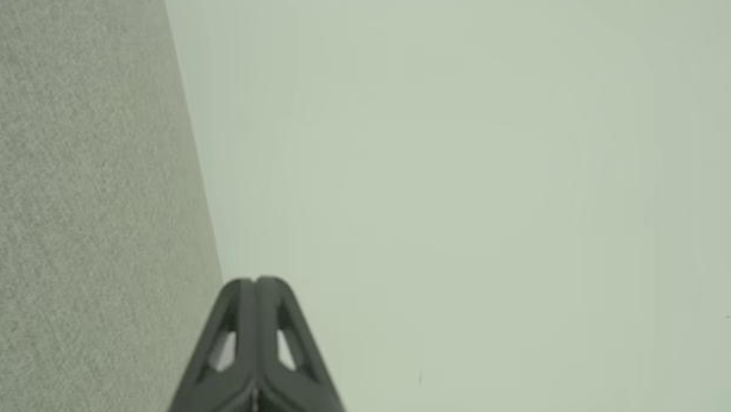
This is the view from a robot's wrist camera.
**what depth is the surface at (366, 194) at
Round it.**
62cm.

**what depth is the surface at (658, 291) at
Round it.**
68cm.

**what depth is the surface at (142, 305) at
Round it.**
30cm.

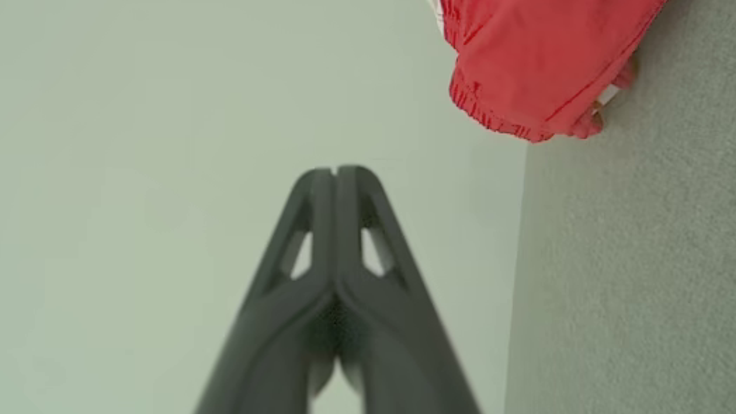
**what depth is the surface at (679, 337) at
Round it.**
25cm.

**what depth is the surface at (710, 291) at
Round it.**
23cm.

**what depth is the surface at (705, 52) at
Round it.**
21cm.

